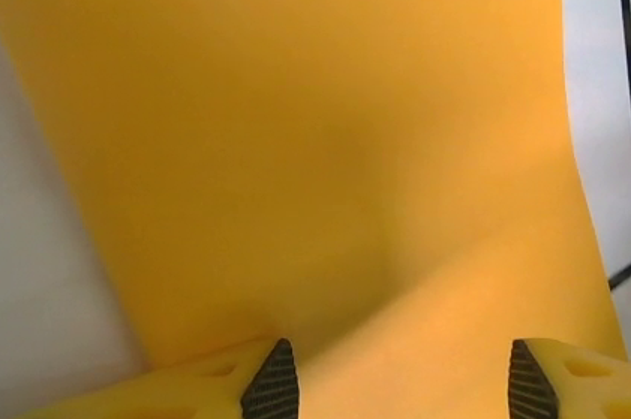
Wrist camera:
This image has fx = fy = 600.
- Could you tell me how far to the left or right the orange-yellow paper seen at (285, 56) is from the fingers?
- left 0.7 inches
- How far ahead along the tool axis is the orange-yellow paper from the TCP?
- 0.7 inches
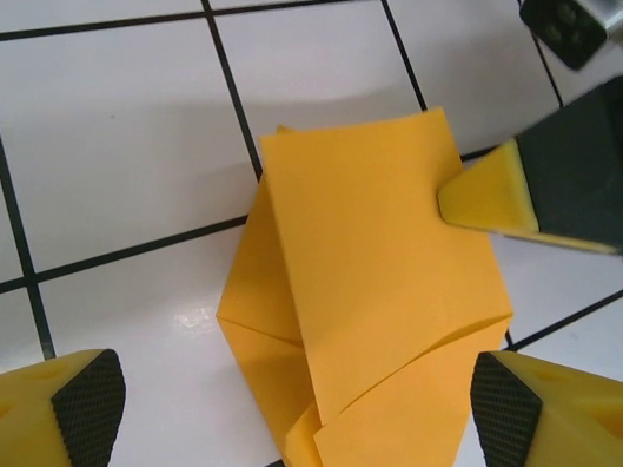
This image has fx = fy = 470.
- Could you tell me how far to the left or right the orange-yellow paper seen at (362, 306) is from the fingers?
- right 0.9 inches
- How far ahead along the tool axis is the orange-yellow paper from the TCP?
- 2.6 inches
